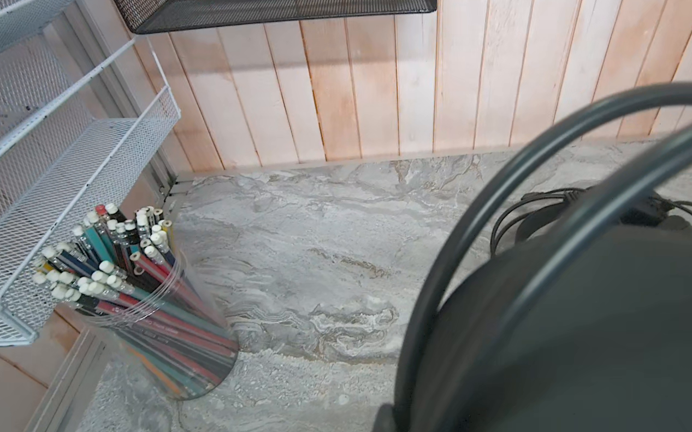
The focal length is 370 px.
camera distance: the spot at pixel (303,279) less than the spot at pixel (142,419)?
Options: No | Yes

No

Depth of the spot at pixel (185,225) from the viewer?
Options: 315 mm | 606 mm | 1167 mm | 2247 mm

606 mm

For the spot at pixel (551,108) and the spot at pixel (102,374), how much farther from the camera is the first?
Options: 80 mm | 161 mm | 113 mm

161 mm

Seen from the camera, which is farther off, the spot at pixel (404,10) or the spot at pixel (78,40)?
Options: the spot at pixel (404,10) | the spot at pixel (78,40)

the spot at pixel (78,40)

